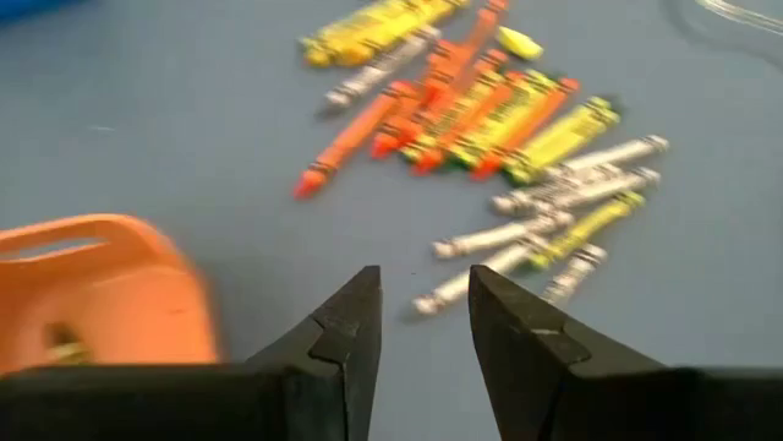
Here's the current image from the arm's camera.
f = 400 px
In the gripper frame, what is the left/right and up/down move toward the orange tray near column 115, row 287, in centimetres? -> 14.7 cm left and 4.5 cm down in the gripper's own frame.
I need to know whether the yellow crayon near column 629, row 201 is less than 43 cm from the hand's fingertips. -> Yes.
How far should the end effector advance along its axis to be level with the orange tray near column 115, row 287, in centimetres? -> It's 7.5 cm.
